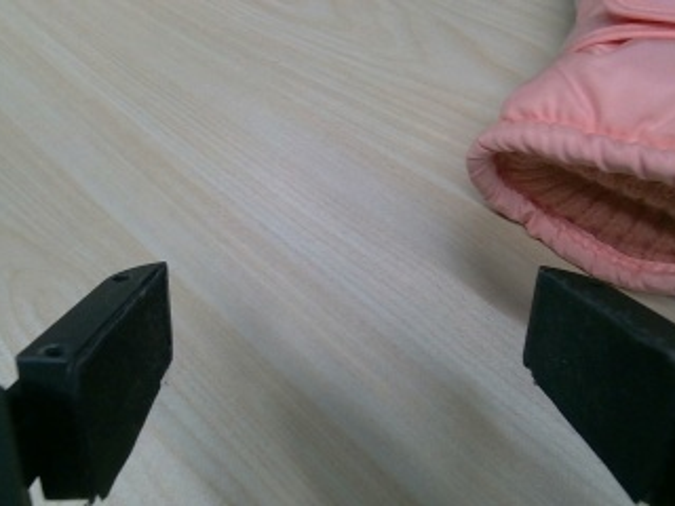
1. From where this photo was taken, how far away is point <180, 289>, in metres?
0.144 metres from the camera.
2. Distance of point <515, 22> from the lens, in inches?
Roughly 7.6 inches from the viewpoint.
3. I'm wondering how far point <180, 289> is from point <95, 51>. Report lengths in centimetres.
Roughly 13.3 centimetres in a straight line.
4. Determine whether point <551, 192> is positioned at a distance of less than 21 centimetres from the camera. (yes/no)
yes
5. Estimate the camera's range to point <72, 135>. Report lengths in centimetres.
Close to 17.7 centimetres.
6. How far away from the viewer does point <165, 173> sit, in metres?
0.166 metres.
